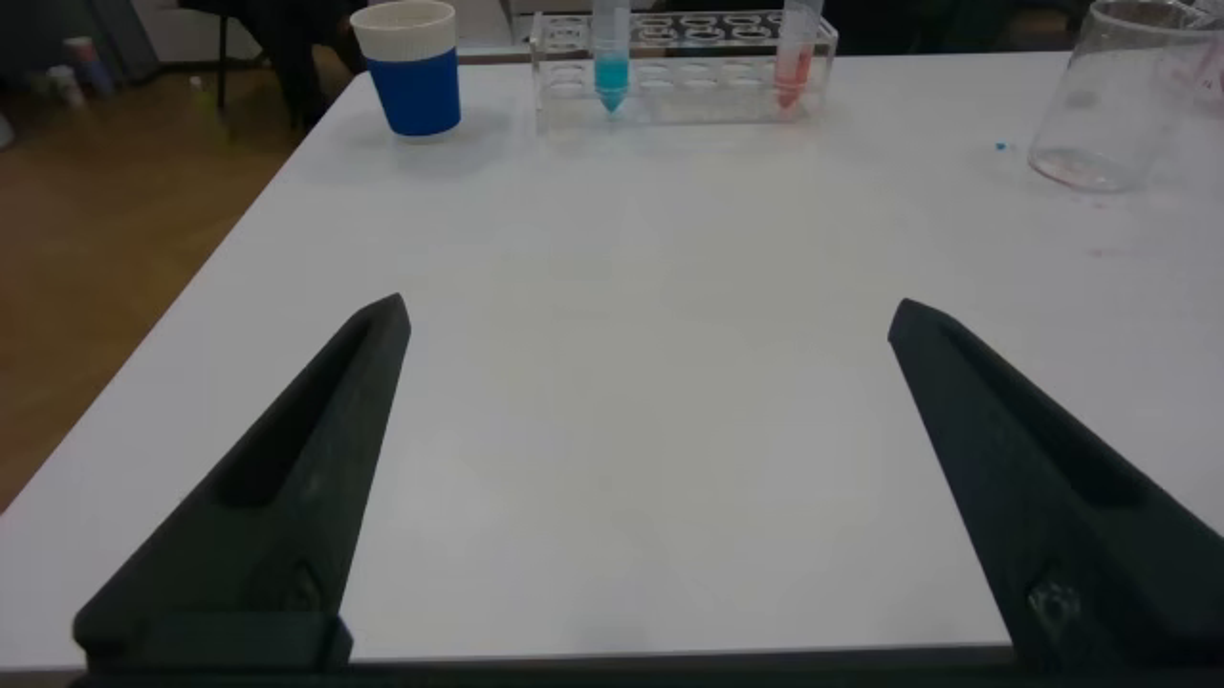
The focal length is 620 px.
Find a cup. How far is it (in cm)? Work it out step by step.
Location: (406, 29)
Endpoints: (370, 71), (456, 66)
Apparent span = √((456 − 370)² + (71 − 66)²) = 86 px
Actual span ≈ 6.3 cm
Depth = focal length × actual span / apparent span = 620 × 6.3 / 86 = 45.4 cm
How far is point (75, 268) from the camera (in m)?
1.653
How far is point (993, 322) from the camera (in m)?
0.333
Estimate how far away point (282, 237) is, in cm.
40.4
